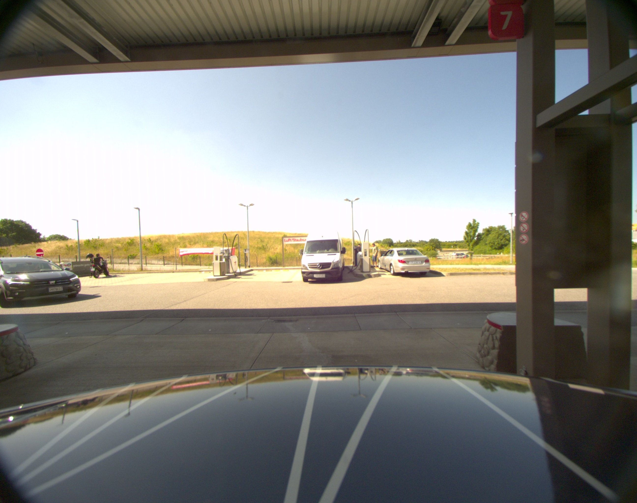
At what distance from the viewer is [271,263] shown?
36.2 metres

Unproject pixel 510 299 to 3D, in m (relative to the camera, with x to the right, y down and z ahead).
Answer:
(5.78, 1.38, 6.77)

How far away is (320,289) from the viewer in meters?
9.48

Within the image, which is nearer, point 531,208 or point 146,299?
point 531,208

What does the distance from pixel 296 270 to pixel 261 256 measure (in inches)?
922

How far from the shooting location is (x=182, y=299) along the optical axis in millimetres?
8239

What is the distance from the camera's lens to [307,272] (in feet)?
33.8

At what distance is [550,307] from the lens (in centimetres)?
202

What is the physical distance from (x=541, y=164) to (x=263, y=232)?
207 feet

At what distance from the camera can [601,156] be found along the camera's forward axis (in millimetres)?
2097

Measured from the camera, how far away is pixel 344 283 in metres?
11.0

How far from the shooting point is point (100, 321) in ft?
18.8

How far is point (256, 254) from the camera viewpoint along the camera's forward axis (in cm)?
3932

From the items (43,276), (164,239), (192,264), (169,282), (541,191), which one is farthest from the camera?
(164,239)

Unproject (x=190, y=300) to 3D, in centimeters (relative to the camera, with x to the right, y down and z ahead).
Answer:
(-456, 166, 789)

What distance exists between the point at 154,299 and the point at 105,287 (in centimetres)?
655

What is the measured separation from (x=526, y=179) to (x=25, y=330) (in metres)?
9.78

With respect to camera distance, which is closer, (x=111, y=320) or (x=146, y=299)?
(x=111, y=320)

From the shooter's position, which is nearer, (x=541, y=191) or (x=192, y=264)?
(x=541, y=191)

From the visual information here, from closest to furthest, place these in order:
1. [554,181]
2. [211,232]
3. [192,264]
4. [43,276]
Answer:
[554,181] < [43,276] < [192,264] < [211,232]

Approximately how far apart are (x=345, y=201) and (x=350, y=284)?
8.74 meters

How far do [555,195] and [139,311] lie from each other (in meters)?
9.14

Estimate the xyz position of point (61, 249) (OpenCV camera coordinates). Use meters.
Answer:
(-49.39, -0.82, 42.84)
